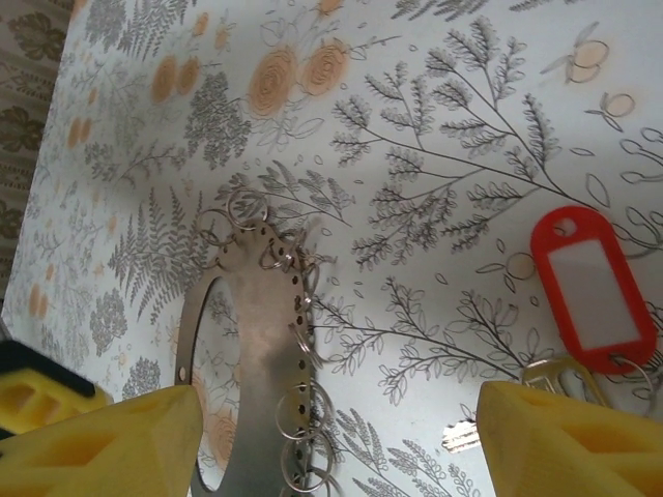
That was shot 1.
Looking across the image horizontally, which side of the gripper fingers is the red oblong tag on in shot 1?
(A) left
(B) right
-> B
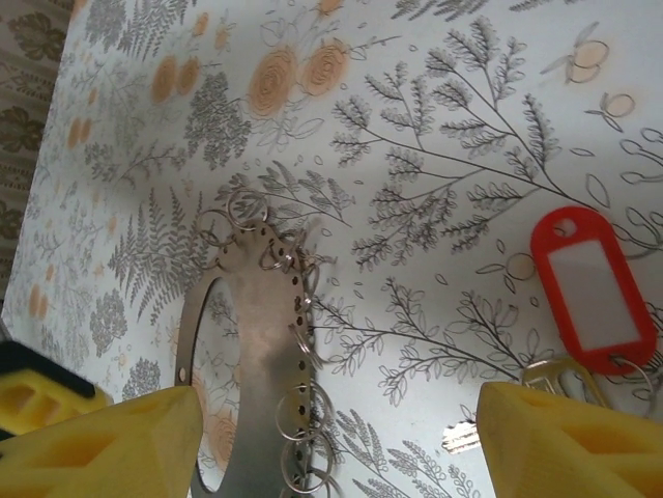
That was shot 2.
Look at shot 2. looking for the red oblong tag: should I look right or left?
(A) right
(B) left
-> A
